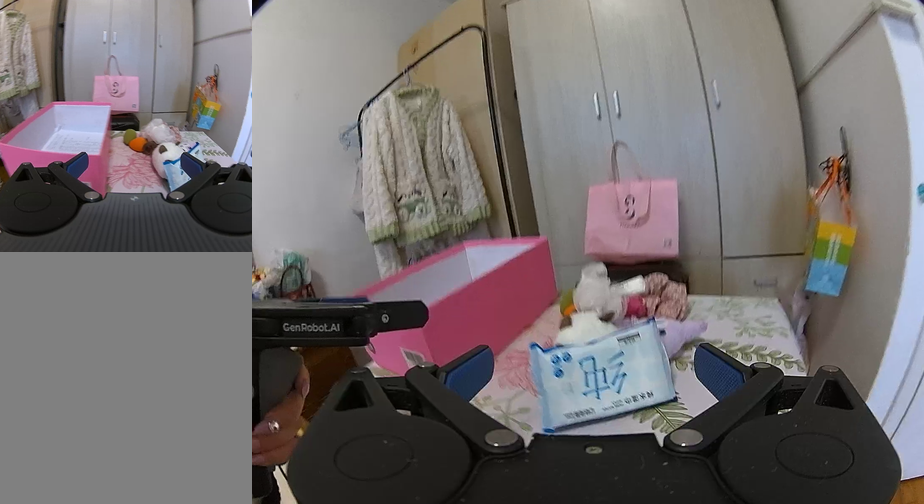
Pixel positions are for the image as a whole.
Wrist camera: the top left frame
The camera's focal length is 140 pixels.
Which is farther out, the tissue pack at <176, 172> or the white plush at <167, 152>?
the white plush
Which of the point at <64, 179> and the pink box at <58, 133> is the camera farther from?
the pink box at <58, 133>
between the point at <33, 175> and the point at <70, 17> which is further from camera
the point at <70, 17>
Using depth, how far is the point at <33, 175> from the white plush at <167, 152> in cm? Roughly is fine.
26 centimetres
